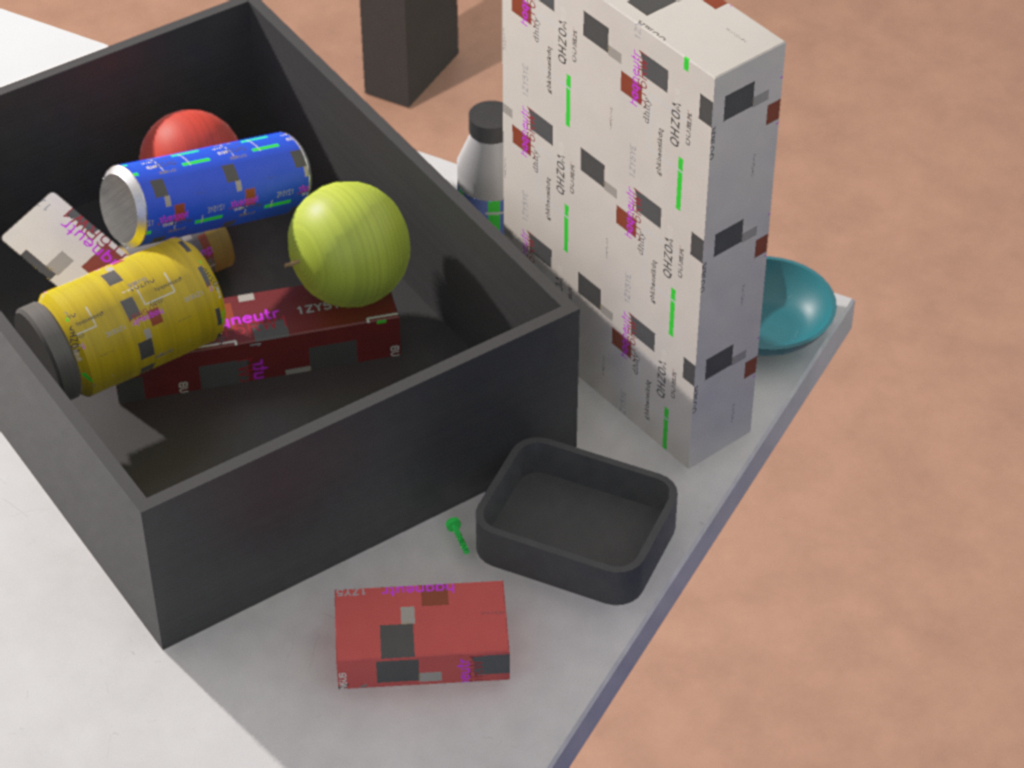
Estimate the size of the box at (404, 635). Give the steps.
Physical size ≈ 10.0 cm
Edges: (336, 639), (507, 630)
Size in the image = √((507 - 336)² + (639 - 630)²) = 171 px
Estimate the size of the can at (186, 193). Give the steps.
Physical size ≈ 13.9 cm
Edges: (102, 211), (309, 169)
Size in the image = √((309 - 102)² + (211 - 169)²) = 211 px
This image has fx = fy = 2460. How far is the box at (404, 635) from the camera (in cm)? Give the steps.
Distance from the camera = focal length × physical size / size in the image = 2460 × 10.0 / 171 = 143.9 cm
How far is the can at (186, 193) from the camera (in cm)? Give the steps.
Distance from the camera = focal length × physical size / size in the image = 2460 × 13.9 / 211 = 162.1 cm
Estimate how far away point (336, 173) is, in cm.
171.2
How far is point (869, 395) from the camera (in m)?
2.87
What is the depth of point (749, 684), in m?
2.56
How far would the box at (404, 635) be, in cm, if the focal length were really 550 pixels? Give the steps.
Distance from the camera = focal length × physical size / size in the image = 550 × 10.0 / 171 = 32.2 cm
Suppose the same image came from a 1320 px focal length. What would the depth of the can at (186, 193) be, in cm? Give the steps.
Distance from the camera = focal length × physical size / size in the image = 1320 × 13.9 / 211 = 87.0 cm
